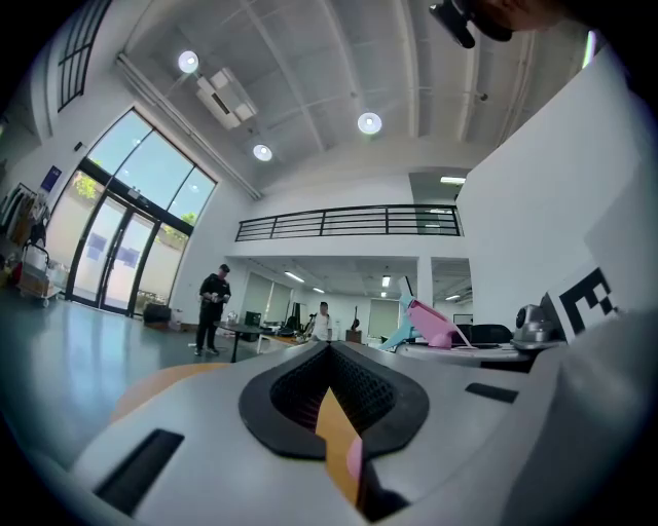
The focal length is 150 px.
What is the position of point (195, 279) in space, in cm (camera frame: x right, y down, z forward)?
(-330.1, 39.4, 312.1)

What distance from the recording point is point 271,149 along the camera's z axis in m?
3.869

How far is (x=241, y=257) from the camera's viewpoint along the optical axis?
3.829 metres

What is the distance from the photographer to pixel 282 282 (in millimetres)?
6534

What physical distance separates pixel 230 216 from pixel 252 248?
4.531ft

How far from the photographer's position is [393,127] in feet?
9.993

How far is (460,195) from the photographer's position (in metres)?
2.235

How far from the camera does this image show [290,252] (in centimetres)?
326.3

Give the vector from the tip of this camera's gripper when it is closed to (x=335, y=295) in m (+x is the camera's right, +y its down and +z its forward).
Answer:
(0.261, 1.373, 6.822)

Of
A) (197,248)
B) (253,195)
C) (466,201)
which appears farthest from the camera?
(253,195)

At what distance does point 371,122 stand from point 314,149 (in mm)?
2126

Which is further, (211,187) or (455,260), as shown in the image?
(211,187)

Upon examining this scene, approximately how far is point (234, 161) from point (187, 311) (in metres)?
4.272

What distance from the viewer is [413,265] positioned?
319.3cm

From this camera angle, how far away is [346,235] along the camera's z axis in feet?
9.652

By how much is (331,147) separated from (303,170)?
1.086 meters

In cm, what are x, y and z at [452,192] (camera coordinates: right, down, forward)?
(357.0, -207.9, 357.0)

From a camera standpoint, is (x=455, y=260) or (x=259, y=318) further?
(x=259, y=318)

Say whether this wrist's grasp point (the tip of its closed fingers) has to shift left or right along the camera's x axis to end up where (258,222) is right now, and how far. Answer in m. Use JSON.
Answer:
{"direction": "left", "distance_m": 2.020}

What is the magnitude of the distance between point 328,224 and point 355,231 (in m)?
0.637

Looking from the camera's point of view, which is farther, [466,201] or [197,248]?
[197,248]

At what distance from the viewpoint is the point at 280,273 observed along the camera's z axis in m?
5.970

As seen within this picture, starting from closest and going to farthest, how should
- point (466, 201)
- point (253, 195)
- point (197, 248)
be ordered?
point (466, 201) < point (197, 248) < point (253, 195)

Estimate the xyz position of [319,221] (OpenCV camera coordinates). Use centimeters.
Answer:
(-24.1, -98.2, 348.1)

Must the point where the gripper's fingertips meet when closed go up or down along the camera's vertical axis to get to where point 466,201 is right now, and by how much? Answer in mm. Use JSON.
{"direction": "up", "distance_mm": 1137}

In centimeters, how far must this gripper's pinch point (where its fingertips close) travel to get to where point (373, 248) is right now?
270.9

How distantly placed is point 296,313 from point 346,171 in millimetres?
6219
